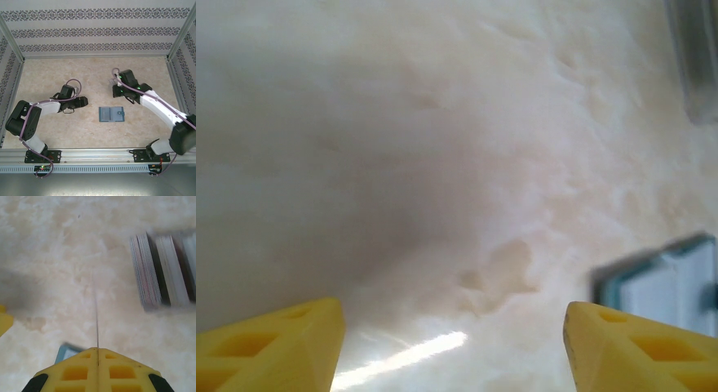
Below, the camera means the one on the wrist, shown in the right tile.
fingertips to the card holder seen at 673,282 along approach axis (centimetres): 9.2
